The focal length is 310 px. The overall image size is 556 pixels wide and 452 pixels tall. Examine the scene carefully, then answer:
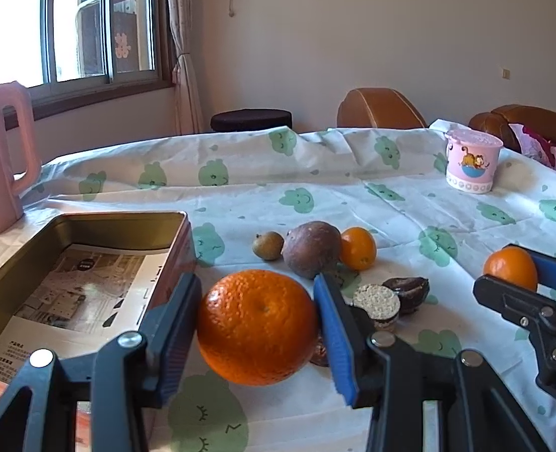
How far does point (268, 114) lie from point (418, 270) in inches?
81.11

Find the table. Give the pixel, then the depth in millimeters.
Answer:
[366,181], 450 millimeters

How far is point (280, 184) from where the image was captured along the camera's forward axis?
42.7cm

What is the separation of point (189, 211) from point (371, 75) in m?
2.368

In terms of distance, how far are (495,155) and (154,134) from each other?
2.060 meters

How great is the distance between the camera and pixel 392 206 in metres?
0.365

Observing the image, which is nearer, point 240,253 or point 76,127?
point 240,253

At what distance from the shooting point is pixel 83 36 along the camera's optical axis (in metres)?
1.231

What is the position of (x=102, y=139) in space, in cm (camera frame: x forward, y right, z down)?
(144.4, -96.0, -46.2)

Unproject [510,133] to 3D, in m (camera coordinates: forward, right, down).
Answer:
(1.810, 1.834, -0.667)

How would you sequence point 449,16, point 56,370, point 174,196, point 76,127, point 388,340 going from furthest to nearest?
point 449,16
point 76,127
point 174,196
point 388,340
point 56,370

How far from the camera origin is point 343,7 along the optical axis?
6.457 ft

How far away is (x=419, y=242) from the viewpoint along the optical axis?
29.3 cm

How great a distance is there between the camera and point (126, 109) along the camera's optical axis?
1.614 metres

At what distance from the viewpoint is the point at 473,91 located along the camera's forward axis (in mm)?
2119

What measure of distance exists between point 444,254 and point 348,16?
96.72 inches

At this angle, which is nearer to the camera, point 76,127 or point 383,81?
point 76,127

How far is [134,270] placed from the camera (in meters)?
0.254
